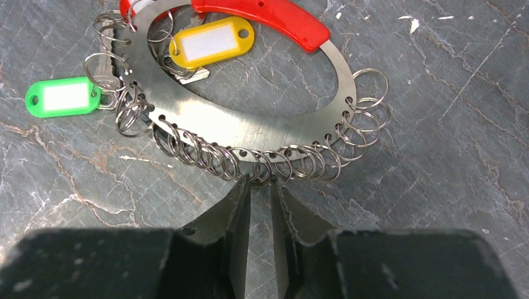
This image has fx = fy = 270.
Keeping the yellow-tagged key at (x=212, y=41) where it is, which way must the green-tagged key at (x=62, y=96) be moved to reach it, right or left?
right
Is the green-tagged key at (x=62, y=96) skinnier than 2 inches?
yes
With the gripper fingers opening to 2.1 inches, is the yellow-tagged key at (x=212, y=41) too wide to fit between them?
no
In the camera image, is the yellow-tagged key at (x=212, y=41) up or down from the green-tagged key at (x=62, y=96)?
up
